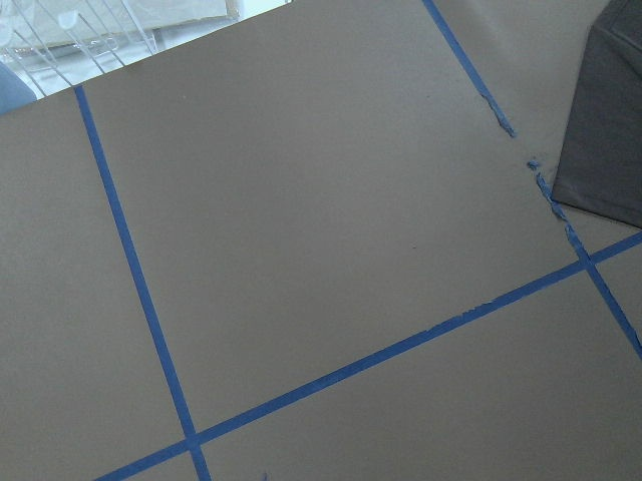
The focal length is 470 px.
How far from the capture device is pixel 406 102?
0.50 meters

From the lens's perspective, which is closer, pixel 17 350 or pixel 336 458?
pixel 336 458

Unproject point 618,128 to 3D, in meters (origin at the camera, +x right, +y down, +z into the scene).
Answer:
(0.308, -0.119, 0.483)

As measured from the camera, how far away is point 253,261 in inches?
18.10

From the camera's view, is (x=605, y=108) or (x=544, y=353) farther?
(x=605, y=108)

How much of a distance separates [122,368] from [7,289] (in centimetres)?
14.7

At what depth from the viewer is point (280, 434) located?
0.42 meters

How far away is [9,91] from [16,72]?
6.4cm

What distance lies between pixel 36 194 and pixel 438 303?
42.6 centimetres

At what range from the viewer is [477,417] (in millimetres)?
414

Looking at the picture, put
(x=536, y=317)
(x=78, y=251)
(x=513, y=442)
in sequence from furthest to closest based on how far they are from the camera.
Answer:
1. (x=78, y=251)
2. (x=536, y=317)
3. (x=513, y=442)

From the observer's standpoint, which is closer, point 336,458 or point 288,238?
point 336,458

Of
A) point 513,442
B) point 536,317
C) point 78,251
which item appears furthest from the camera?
point 78,251

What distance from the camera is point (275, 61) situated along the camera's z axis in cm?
51.9

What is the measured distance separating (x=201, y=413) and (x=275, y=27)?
1.373ft

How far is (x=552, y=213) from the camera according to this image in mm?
461

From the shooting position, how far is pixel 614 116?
486 mm

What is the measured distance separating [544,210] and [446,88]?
164 millimetres

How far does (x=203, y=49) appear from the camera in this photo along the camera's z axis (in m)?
0.53

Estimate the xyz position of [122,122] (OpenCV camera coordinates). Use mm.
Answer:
(-215, -131, 505)

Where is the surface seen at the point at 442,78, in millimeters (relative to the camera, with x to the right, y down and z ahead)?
(131, -179, 506)

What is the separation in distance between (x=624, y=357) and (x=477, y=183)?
20.7 centimetres

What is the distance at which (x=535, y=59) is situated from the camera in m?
0.51
